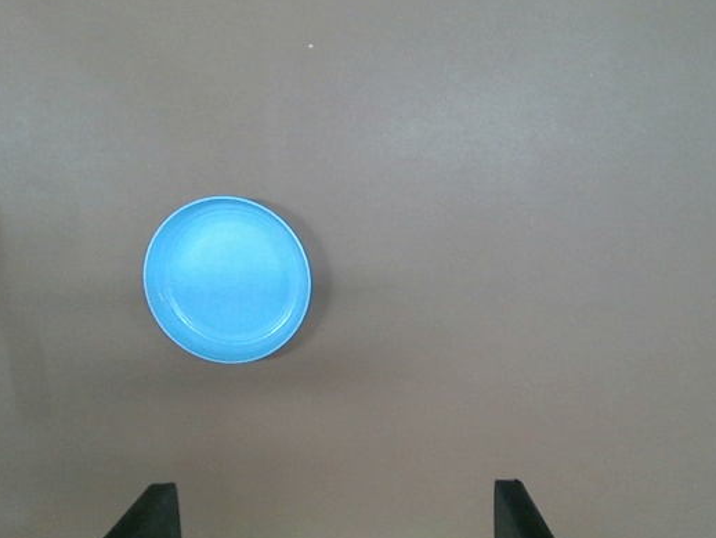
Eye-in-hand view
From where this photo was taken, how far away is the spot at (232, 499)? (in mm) 692
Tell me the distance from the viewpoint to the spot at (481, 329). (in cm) 64.2
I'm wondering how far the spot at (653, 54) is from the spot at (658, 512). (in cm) 55.9
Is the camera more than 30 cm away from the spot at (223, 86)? Yes
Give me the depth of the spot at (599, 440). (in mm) 653
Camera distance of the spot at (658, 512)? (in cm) 66.1
